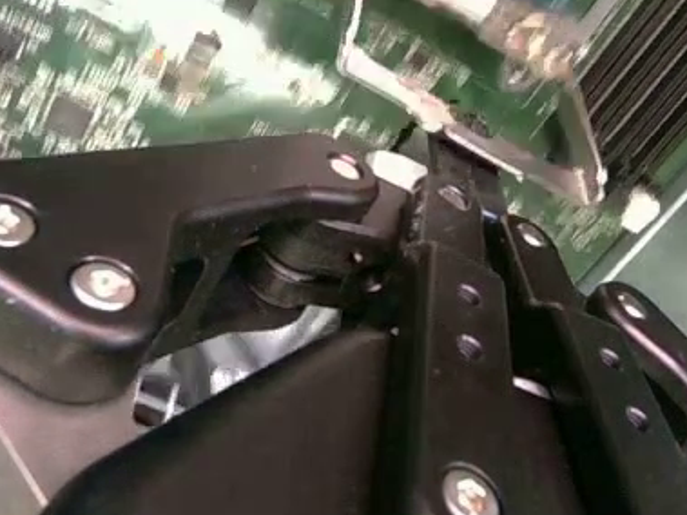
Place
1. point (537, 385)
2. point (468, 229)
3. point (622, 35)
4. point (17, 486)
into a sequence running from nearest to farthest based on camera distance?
1. point (17, 486)
2. point (537, 385)
3. point (468, 229)
4. point (622, 35)

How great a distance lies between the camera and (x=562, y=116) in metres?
0.199

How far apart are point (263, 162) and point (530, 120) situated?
0.388ft

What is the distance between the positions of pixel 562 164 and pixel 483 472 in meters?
0.148

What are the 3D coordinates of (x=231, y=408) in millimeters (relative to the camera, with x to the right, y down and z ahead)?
(-11, 14, 71)

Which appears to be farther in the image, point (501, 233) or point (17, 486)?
point (501, 233)

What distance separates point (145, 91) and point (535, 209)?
4.69 inches

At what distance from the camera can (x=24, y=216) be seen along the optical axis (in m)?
0.074

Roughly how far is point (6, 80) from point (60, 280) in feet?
0.485

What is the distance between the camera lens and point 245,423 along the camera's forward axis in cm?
6.9

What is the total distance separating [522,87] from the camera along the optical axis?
19.5cm

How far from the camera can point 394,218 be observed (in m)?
0.124

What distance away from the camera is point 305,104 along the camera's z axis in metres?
0.199

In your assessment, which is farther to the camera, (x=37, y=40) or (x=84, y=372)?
(x=37, y=40)

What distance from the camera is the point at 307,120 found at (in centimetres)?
20.1

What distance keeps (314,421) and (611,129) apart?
158 mm

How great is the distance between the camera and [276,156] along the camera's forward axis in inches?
4.33

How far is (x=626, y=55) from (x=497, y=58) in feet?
0.116

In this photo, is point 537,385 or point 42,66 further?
point 42,66

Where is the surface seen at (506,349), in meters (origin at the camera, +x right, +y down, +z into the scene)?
(0.020, 0.011, 0.086)

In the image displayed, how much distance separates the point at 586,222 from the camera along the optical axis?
0.729ft

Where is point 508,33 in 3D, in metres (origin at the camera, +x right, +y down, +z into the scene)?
(0.043, -0.059, 0.182)

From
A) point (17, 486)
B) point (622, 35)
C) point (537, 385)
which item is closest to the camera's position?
point (17, 486)
